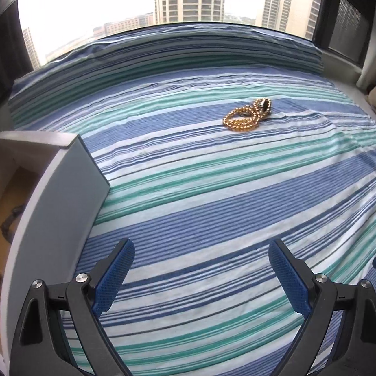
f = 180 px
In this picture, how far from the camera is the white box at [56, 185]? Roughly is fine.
14 centimeters
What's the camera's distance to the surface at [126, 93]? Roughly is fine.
38 centimeters
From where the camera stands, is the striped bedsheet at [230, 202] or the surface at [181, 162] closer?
The striped bedsheet at [230, 202]
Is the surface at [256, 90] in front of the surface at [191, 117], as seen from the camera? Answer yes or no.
No
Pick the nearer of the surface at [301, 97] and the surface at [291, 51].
The surface at [301, 97]
